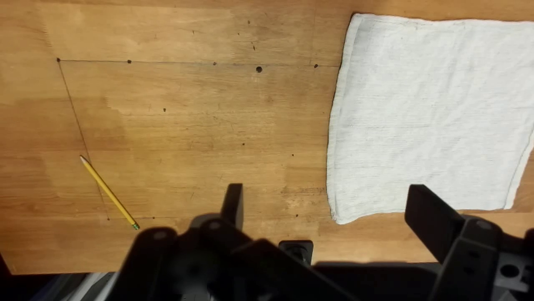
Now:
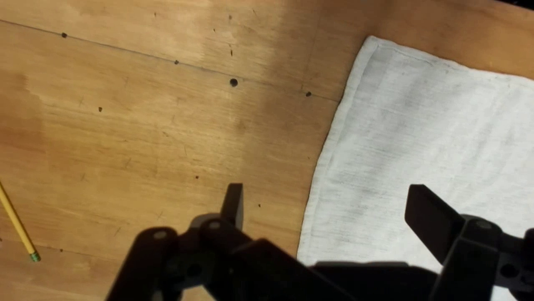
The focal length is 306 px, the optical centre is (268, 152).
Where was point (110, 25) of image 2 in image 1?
[161, 46]
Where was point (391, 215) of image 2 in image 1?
[392, 141]
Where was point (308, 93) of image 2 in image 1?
[315, 65]
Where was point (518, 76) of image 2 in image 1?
[470, 19]
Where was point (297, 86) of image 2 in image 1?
[306, 62]
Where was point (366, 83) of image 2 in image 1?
[357, 49]
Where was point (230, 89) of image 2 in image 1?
[257, 74]
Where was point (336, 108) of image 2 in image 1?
[338, 71]
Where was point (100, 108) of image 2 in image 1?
[164, 109]
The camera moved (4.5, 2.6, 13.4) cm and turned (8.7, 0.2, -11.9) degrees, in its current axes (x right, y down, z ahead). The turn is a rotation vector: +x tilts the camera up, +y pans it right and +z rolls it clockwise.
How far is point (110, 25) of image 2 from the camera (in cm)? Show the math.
In image 1: (161, 46)
Lens distortion: small
Without the rotation = (161, 46) rotated by (-8.7, -0.2, 11.9) degrees = (183, 77)
Parallax in x = 183 - 110 = 73 px
Pixels from centre = 183 - 268 = -85 px
Depth = (focal length * move right - pixels from centre * move ahead) / parallax = (306 * 4.5 - (-85) * 13.4) / 73 = (1377 - (-1139)) / 73 = 2516 / 73 = 34.5 cm
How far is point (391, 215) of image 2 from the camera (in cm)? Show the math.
In image 1: (392, 141)
Lens distortion: small
Without the rotation = (392, 141) rotated by (-8.7, -0.2, 11.9) degrees = (387, 213)
Parallax in x = 387 - 391 = -4 px, too small to triangulate
Estimated depth: about 42.3 cm
